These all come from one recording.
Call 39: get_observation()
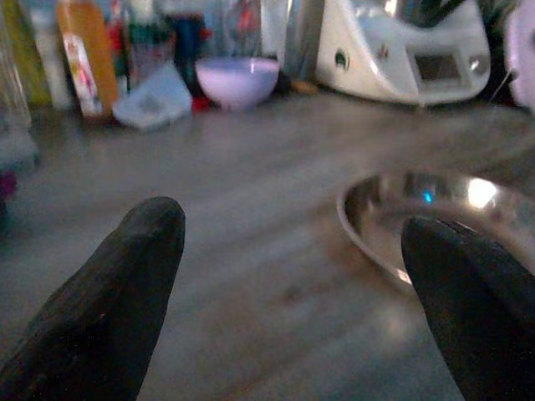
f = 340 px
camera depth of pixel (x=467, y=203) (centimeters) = 27
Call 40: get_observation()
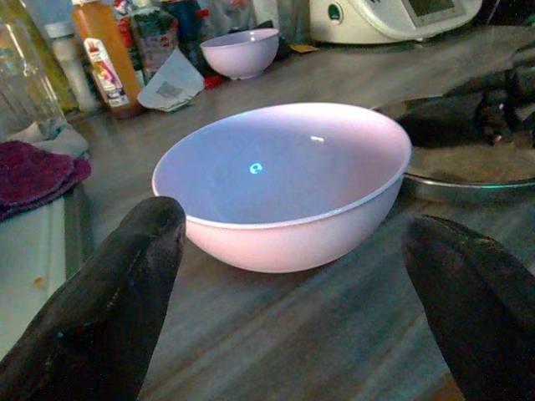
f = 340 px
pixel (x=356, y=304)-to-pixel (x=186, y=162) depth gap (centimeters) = 5
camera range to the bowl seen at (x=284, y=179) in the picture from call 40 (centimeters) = 25
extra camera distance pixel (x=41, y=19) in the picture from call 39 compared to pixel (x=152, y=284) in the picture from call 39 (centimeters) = 39
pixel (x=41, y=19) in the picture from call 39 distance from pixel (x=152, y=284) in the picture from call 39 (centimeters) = 55
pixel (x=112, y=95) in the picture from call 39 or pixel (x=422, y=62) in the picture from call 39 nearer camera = pixel (x=112, y=95) in the picture from call 39
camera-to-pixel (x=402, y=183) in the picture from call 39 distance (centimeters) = 28
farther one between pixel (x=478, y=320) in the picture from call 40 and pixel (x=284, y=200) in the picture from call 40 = pixel (x=284, y=200) in the picture from call 40
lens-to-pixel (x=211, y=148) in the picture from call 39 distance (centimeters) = 41
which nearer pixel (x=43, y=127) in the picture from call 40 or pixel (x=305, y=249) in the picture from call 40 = pixel (x=305, y=249) in the picture from call 40
